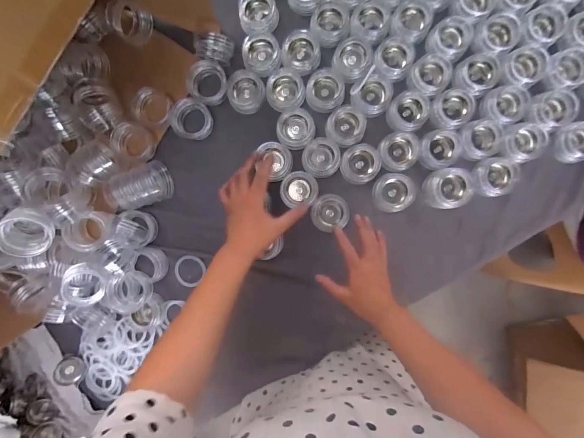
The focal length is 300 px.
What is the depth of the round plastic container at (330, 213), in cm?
50.5
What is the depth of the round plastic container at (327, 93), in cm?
49.5
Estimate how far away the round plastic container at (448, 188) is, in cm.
47.4
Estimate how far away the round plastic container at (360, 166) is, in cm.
49.3
